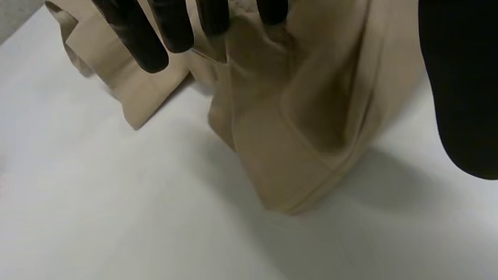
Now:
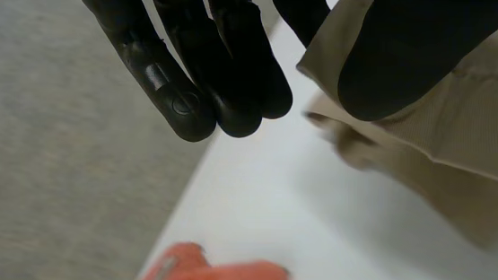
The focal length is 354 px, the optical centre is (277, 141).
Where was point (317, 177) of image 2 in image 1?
[63, 88]
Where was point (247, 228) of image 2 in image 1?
out of view
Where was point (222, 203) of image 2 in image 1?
out of view
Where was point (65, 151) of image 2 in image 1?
out of view
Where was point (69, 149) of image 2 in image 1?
out of view
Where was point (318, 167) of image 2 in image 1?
[68, 79]
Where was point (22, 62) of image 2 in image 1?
out of view
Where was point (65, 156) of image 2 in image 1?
out of view
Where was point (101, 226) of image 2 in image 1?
out of view
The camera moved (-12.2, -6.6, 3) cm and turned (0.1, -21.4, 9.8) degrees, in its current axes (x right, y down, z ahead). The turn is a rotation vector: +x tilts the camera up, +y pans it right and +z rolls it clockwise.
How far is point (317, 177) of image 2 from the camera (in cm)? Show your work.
Same point in image 1: (63, 88)
Lens distortion: small
Corrected for the turn = (63, 88) rotated by (-0.1, 21.4, -9.8) degrees = (211, 118)
Shift in x = 211 - 317 = -106 px
Pixels from centre = 211 - 277 = -66 px
Depth = (focal length * move right - pixels from centre * move ahead) / shift = (354 * (-12.2) - (-66) * 3) / (-106) = (-4318.8 - (-198)) / (-106) = -4120.8 / (-106) = 38.9 cm
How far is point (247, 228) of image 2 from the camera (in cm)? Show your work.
Same point in image 1: out of view, so can't triangulate
Depth: about 43.7 cm
